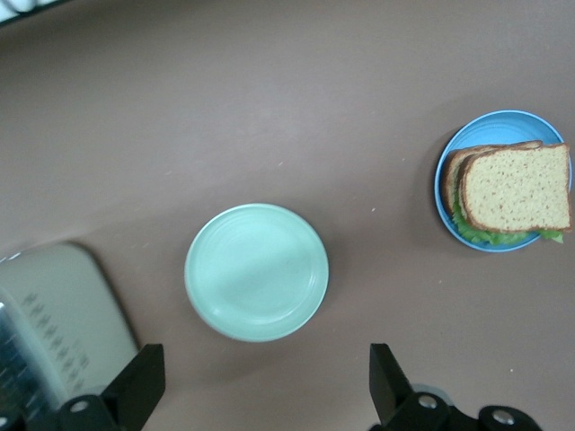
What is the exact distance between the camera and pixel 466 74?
0.482 metres

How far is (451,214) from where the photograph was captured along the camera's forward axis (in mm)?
487

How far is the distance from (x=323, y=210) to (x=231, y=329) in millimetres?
217

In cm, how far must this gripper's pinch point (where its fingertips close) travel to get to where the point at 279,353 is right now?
39.3

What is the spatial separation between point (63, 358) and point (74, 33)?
400 mm

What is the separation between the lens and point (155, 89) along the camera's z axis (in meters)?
0.464

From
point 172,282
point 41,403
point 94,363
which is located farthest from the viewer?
point 172,282

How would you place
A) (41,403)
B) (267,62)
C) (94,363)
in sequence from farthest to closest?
(267,62) → (94,363) → (41,403)

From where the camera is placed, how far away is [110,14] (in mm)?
448

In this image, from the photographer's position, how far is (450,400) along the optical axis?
21.83 inches

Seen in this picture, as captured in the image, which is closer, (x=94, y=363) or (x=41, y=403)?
(x=41, y=403)

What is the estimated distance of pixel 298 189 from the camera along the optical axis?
494mm

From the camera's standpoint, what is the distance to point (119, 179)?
0.479m

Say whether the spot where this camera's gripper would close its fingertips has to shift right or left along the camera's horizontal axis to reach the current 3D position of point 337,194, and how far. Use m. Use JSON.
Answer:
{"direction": "right", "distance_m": 0.077}

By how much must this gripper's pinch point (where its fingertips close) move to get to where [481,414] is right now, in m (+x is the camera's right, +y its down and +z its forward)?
(0.065, -0.006, -0.065)

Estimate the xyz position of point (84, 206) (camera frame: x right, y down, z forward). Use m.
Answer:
(-0.288, -0.019, 0.482)

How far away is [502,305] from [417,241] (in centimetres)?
17.4

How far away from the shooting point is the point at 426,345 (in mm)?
539

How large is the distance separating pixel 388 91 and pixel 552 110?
24.3 cm

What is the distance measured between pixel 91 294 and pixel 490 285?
1.869ft

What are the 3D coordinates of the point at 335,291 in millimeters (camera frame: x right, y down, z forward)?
(67, 107, 519)

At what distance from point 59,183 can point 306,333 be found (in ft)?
1.352

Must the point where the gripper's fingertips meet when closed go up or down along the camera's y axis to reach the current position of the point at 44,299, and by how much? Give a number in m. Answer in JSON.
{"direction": "down", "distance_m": 0.023}

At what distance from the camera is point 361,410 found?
551 mm

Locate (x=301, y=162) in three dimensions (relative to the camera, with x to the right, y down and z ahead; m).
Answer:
(0.015, -0.080, 0.488)

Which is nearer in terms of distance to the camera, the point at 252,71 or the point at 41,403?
the point at 41,403

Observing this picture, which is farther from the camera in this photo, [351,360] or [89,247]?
[351,360]
